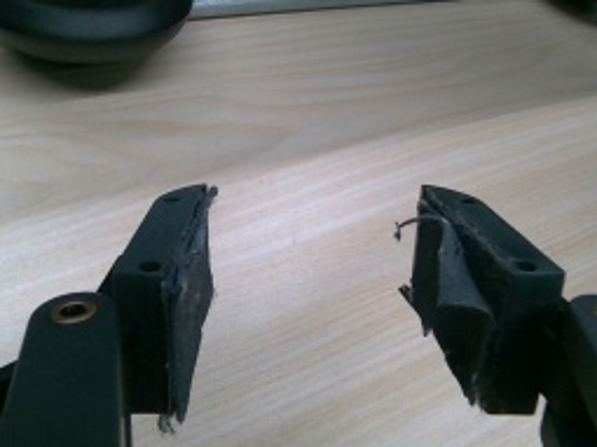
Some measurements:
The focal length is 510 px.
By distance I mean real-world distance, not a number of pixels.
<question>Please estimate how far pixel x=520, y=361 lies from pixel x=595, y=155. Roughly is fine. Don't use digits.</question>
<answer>Nine inches</answer>
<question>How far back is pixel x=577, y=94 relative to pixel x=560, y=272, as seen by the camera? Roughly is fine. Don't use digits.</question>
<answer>Nine inches</answer>
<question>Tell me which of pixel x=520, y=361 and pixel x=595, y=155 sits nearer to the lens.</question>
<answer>Pixel x=520, y=361</answer>
